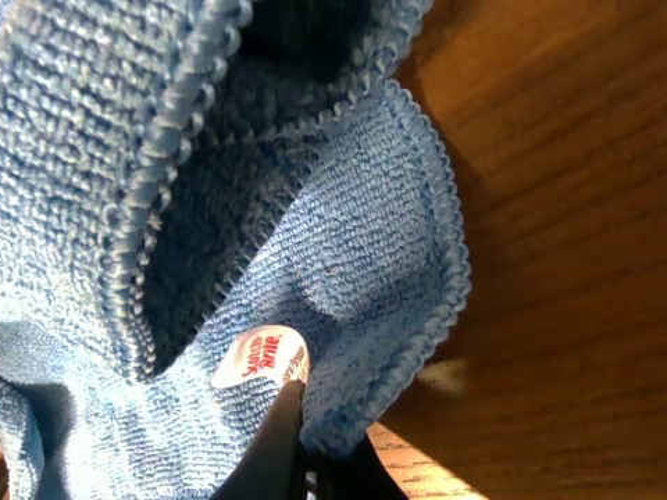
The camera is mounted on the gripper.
Give me the depth of pixel (421, 61). Give it in millimetres.
=> 80 millimetres
Between pixel (421, 61) and pixel (493, 415), what's the distance (millimetres)?
=> 65 millimetres
Tell me the distance between the camera and pixel (307, 81). Give it in millimetres.
=> 73 millimetres
How much farther from the viewer is pixel (40, 386) than pixel (635, 75) (millimetres)?
=> 110 millimetres
What's the z-distance of pixel (624, 40) from the camera (millimetres)?
=> 64 millimetres
Tell me how far into the scene pixel (493, 415) sits, measured from the camera. Give it in millimetres.
=> 83 millimetres
